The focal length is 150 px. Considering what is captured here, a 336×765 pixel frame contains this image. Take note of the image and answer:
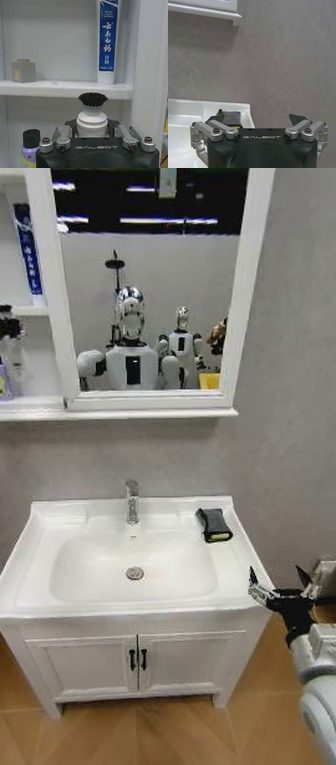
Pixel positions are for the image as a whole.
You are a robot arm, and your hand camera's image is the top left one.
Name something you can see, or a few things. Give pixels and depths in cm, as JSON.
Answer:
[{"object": "purple bottle", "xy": [30, 156], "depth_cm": 28.9}]

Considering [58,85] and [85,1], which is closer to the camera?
[58,85]

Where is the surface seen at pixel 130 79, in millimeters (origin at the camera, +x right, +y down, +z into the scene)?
(81, -7, 263)

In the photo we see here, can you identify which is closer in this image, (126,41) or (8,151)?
(126,41)

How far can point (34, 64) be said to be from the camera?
303mm

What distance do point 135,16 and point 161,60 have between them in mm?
82

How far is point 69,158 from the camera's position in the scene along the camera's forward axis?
112 millimetres

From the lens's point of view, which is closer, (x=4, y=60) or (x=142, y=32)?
(x=142, y=32)

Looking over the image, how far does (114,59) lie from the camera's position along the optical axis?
0.282 metres

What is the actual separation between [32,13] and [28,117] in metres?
0.233

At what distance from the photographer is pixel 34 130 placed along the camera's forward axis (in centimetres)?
31.1

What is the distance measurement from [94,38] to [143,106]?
0.178 meters

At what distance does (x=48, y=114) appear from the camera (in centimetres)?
35.1

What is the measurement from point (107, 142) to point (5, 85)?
0.669ft

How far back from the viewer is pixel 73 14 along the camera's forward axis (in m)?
0.319

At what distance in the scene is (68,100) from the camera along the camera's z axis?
0.344 metres

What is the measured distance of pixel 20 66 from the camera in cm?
28.2

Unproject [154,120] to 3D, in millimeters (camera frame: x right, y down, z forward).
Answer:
(103, 53, 218)
